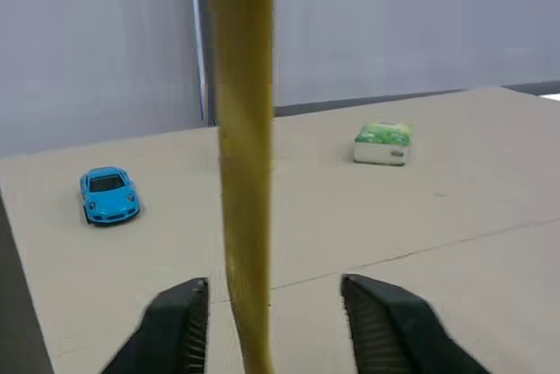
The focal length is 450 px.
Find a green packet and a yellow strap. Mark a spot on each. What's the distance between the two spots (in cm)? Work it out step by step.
Green packet: at (376, 133), depth ≈ 47.6 cm
Yellow strap: at (245, 106), depth ≈ 6.0 cm
Gap in the image plane ≈ 17.9 cm
Depth gap = 47.6 − 6.0 = 41.6 cm
Distance = √(gap in the image plane² + depth gap²) = √(17.9² + 41.6²) = 45.3 cm
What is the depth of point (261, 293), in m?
0.073
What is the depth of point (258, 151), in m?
0.063
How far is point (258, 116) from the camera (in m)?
0.060
